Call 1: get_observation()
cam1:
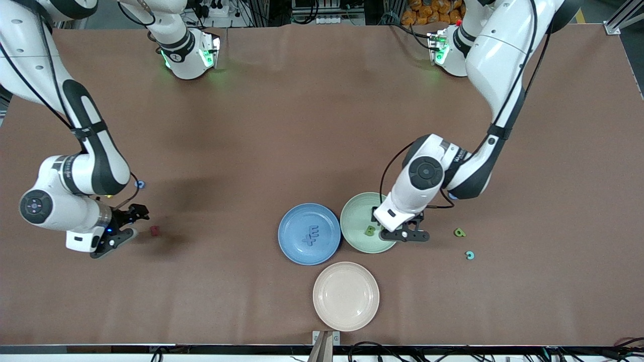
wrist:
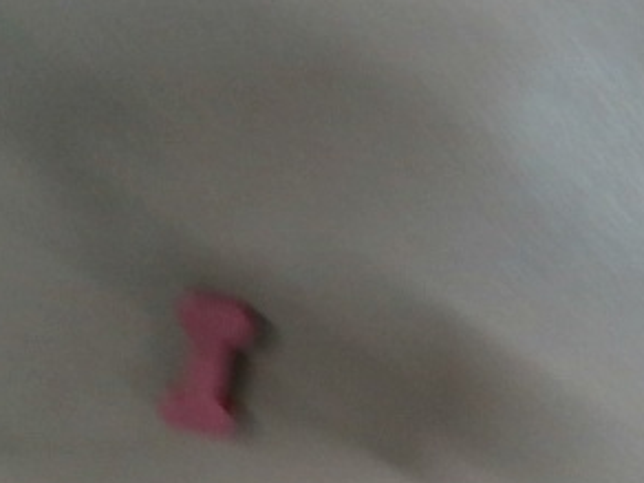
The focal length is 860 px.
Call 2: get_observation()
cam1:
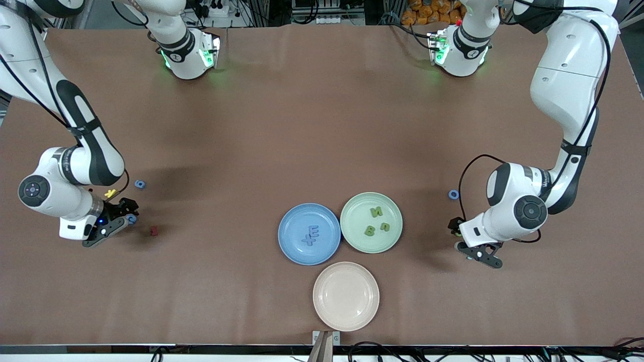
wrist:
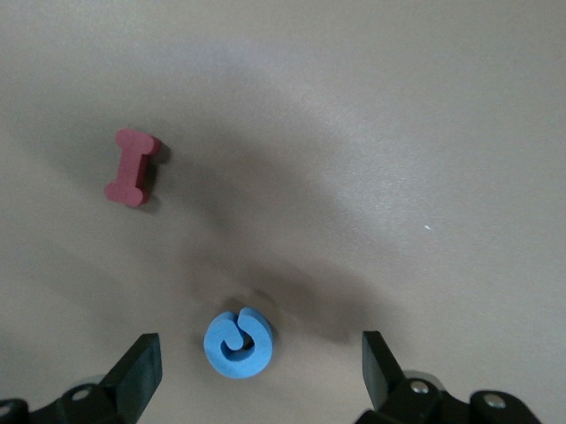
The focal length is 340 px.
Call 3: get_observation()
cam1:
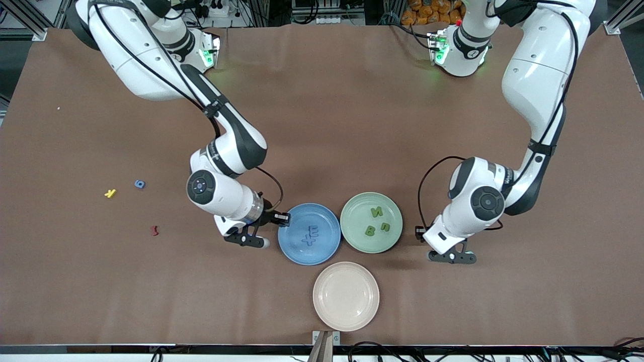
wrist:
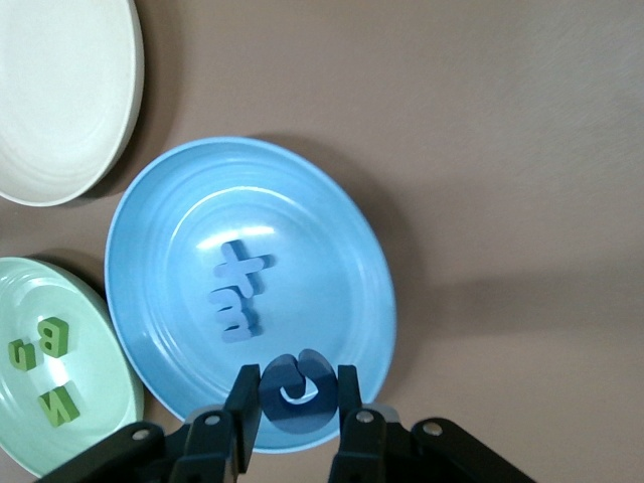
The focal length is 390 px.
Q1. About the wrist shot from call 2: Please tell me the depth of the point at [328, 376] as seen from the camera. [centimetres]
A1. approx. 16.5 cm

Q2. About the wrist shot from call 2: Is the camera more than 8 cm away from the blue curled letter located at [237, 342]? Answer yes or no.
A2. yes

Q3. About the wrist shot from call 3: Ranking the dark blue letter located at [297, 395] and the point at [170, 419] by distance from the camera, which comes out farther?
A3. the point at [170, 419]

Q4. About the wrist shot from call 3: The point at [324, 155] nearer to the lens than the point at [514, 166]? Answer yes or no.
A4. no

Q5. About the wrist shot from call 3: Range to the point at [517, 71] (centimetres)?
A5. approx. 18.8 cm

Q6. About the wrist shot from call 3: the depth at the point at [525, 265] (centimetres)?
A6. approx. 20.3 cm

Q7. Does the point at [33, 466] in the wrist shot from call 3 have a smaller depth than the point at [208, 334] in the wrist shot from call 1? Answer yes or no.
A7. no

